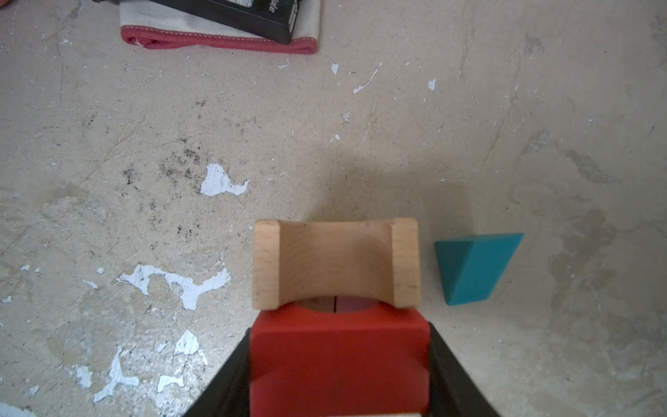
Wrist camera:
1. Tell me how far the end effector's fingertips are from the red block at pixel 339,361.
around 2.5 cm
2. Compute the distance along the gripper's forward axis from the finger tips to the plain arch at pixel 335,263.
around 1.1 cm
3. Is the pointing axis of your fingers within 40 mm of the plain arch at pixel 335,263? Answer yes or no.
yes
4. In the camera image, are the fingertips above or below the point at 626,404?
above
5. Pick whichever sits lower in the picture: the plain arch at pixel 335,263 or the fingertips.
the fingertips
